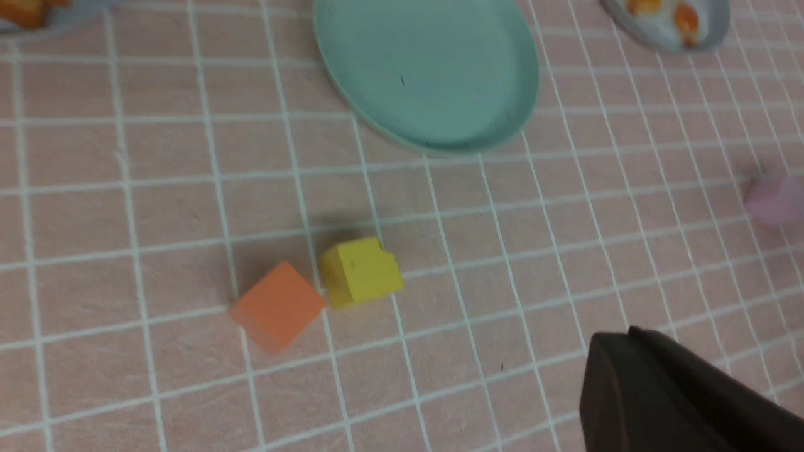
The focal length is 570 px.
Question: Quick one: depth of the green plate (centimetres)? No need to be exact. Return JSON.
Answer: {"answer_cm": 45}

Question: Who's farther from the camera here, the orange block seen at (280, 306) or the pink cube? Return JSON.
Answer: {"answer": "pink cube"}

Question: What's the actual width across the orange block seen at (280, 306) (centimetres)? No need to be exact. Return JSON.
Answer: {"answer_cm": 5}

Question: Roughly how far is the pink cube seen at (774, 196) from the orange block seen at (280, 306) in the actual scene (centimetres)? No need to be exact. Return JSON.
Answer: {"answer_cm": 51}

